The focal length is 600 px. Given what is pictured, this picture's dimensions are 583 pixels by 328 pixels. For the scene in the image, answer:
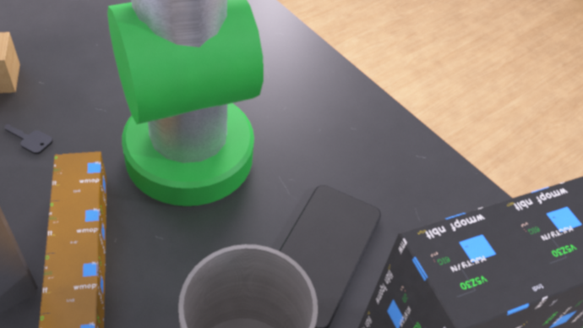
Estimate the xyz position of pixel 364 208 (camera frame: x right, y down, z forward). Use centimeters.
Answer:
(7.0, 4.2, 57.1)

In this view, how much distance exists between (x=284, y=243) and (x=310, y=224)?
33mm

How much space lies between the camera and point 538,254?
305 millimetres

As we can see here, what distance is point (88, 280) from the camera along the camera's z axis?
45.9 cm

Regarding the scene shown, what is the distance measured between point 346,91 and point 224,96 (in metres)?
0.23

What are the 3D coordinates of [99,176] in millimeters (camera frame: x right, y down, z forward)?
(-168, 11, 524)

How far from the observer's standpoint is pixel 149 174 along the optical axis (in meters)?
0.54

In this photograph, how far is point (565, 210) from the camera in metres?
0.33

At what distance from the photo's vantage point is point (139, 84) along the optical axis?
446mm

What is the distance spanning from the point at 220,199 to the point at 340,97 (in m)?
0.20

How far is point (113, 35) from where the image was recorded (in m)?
0.49

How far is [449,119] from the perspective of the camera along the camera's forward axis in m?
1.87

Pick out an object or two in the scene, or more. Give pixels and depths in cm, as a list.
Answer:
- box (73,273): 46.2 cm
- key (31,139): 59.0 cm
- phone (330,245): 54.0 cm

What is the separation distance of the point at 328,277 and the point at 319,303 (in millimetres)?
26

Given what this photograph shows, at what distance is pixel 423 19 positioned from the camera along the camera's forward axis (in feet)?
7.20
